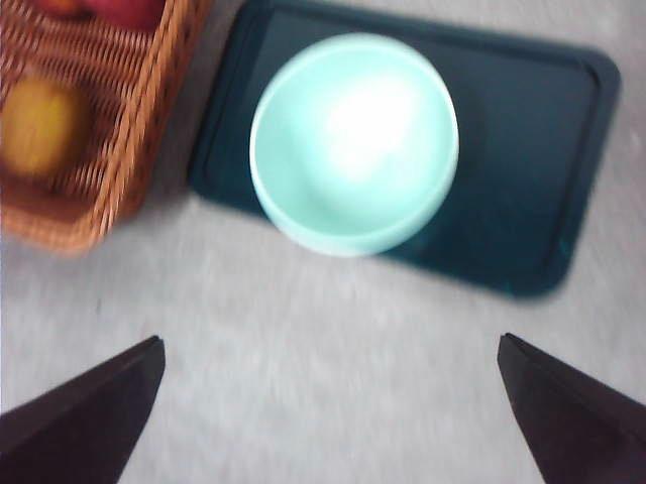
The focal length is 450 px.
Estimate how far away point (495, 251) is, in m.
0.288
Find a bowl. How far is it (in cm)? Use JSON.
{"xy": [353, 141], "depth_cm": 31.4}
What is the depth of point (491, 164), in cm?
29.6
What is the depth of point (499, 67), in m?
0.302
